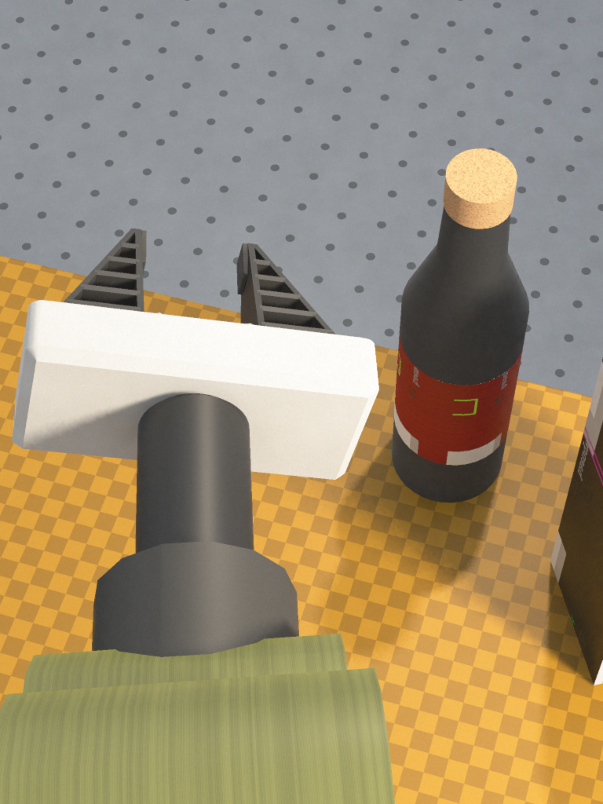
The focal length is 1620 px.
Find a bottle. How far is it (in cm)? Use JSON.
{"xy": [461, 339], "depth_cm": 74.1}
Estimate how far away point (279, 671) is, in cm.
48.5
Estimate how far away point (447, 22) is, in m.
2.320
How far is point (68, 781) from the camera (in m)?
0.388
